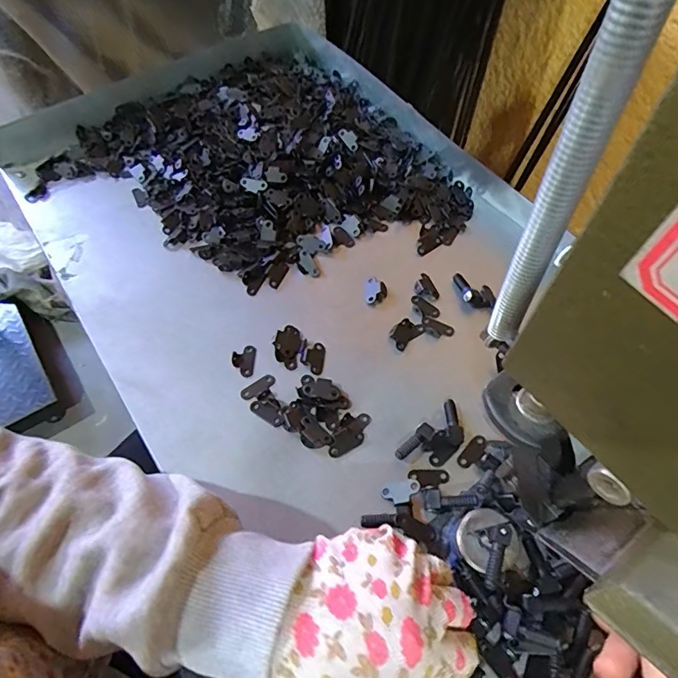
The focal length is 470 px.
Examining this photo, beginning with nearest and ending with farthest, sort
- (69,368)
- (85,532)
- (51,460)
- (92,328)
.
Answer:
(85,532) → (51,460) → (92,328) → (69,368)

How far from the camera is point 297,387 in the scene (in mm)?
374

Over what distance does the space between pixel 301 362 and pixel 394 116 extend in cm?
32.9

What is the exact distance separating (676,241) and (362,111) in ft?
1.730

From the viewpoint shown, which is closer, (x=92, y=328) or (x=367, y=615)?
(x=367, y=615)

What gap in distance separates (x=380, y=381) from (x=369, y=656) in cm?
20.6

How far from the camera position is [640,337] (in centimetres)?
8.1

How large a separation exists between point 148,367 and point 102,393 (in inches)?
41.50

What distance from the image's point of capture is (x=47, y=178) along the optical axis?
0.522m

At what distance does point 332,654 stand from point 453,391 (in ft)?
0.685

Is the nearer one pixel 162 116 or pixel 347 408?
pixel 347 408

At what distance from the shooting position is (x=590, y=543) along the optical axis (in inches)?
7.26

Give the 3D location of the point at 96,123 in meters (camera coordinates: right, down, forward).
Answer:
(-0.281, -0.248, 0.563)

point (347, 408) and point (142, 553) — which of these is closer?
point (142, 553)

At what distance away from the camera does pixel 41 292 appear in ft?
4.366

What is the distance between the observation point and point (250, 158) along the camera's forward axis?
505 millimetres

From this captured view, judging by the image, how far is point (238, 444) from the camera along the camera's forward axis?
354 mm

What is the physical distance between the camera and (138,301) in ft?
1.418

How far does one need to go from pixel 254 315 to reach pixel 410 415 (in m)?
0.165

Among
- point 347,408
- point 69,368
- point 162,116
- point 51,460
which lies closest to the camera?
point 51,460

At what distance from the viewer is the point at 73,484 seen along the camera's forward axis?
0.828 feet

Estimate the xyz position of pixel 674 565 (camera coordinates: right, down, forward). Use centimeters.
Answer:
(10.5, 7.1, 14.2)

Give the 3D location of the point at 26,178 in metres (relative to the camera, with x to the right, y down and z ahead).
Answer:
(-0.339, -0.173, 0.527)
